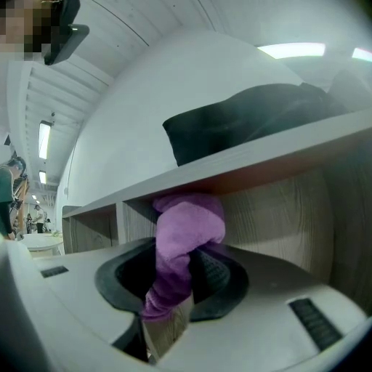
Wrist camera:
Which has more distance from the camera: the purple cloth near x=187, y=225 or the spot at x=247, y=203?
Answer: the spot at x=247, y=203
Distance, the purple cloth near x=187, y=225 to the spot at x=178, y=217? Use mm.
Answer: roughly 9 mm
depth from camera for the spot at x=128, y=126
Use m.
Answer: roughly 0.358 m
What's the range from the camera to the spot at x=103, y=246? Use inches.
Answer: roughly 10.9 in
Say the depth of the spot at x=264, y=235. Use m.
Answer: roughly 0.143 m
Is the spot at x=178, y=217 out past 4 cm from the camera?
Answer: yes
